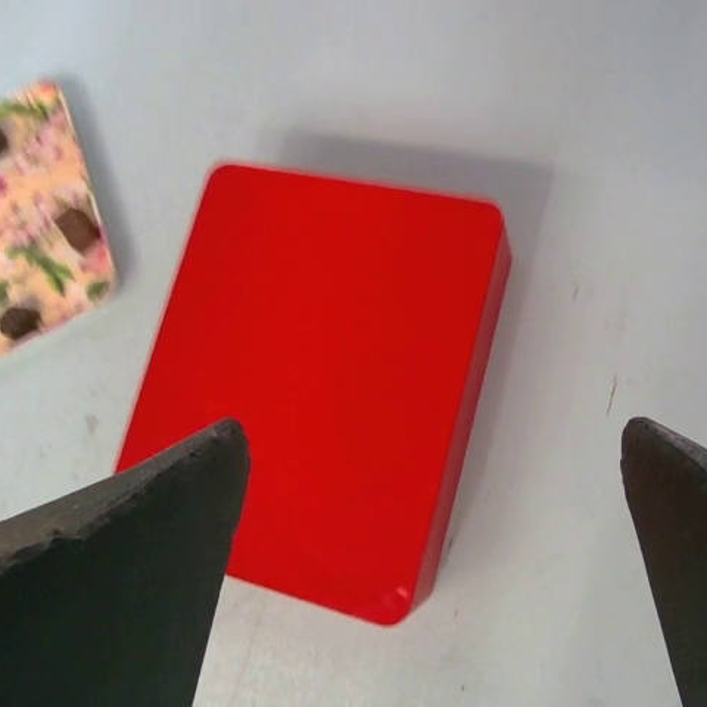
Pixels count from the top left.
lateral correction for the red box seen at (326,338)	Left
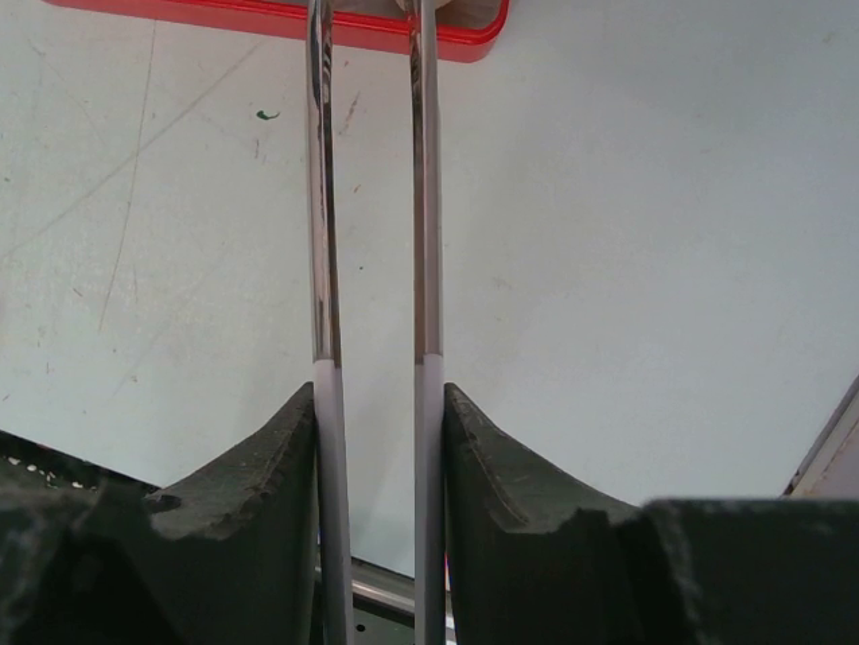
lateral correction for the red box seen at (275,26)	Left
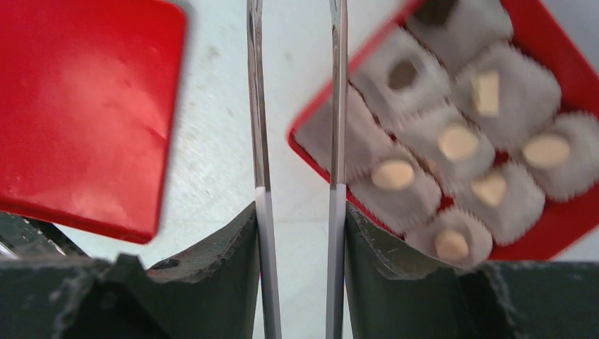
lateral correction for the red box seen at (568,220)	Right
